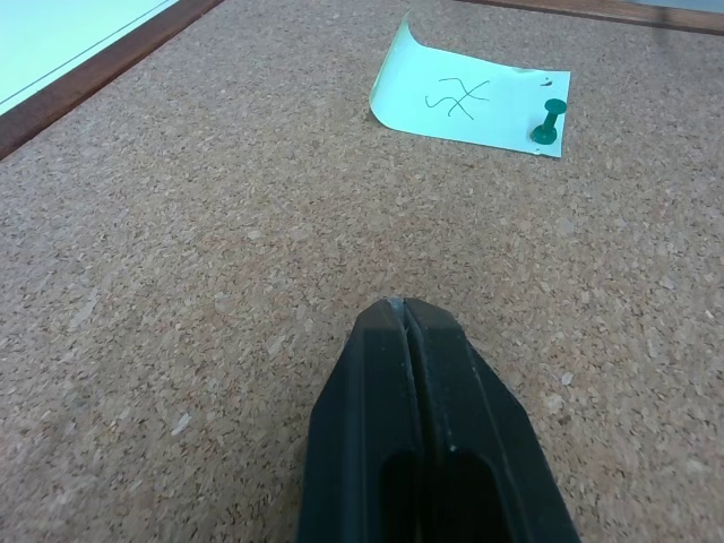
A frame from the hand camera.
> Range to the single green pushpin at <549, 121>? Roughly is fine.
145 mm
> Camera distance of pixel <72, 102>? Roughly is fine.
165 mm
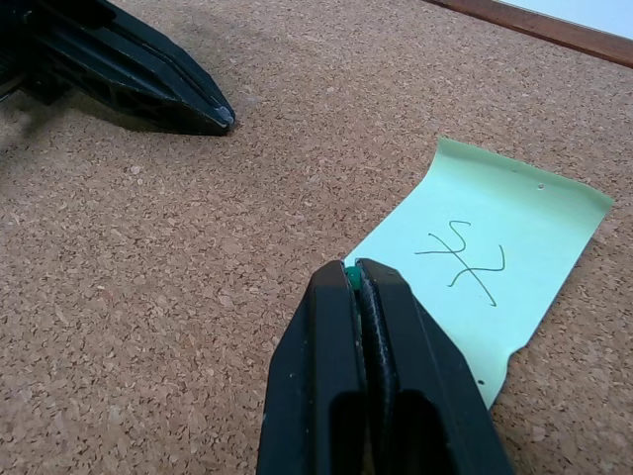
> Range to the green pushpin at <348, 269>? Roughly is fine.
96 mm
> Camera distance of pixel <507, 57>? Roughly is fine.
174 mm
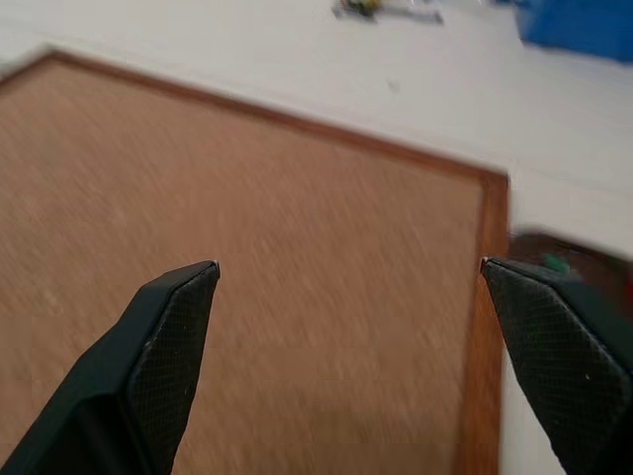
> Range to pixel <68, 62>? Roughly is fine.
336 mm
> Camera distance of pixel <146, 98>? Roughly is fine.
312 mm
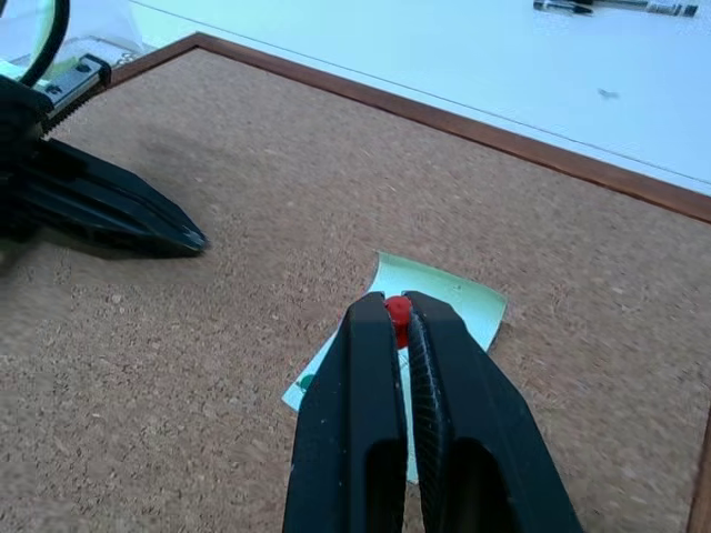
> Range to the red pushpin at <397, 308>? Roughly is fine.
93 mm
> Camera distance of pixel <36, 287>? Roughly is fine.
179 mm
